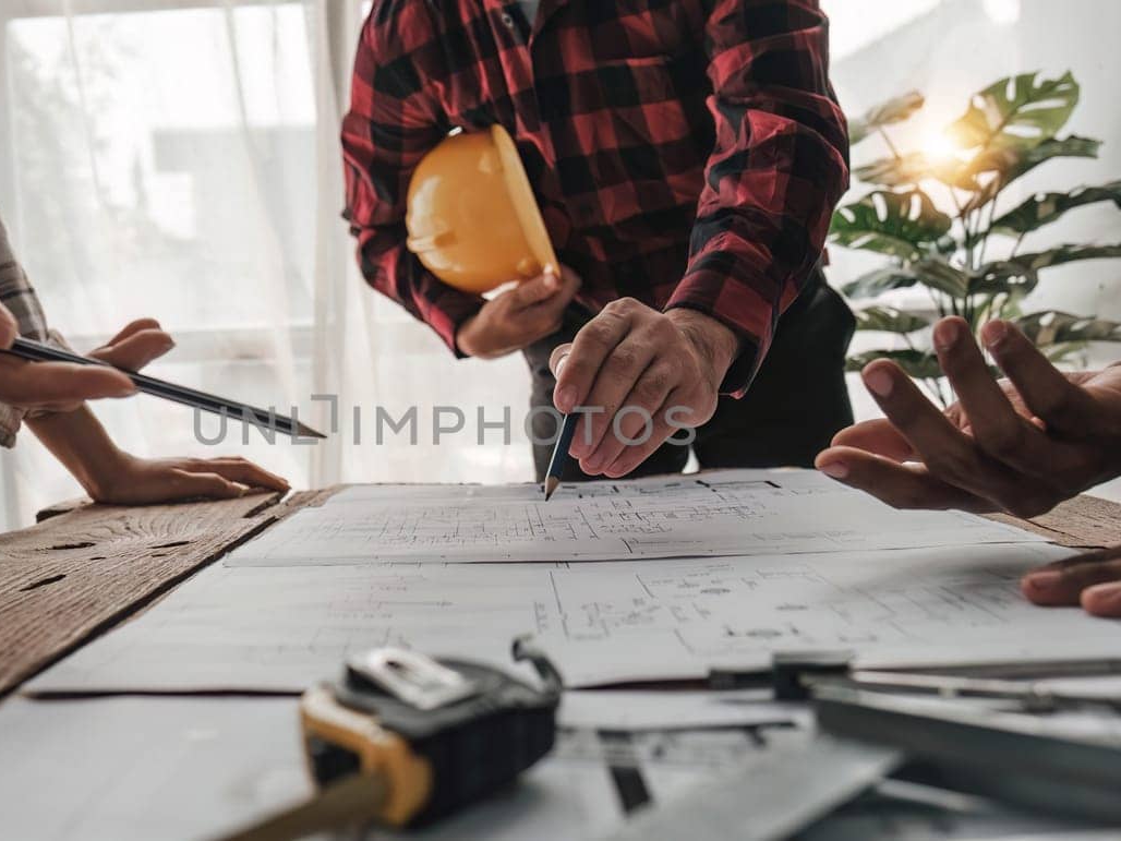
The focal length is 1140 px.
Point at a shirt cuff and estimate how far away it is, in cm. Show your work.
Location: (733, 316)
Endpoints: (699, 267), (760, 369)
Span in pixels = √((760 - 699)² + (369 - 267)²) = 119 px
True span ≈ 9.2 cm
Distance = focal length × true span / span in pixels = 1140 × 9.2 / 119 = 88.1 cm
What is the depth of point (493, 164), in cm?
108.8
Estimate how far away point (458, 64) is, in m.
1.200
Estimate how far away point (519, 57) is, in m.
1.137
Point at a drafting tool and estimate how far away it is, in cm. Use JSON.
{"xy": [945, 683], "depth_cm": 42.0}
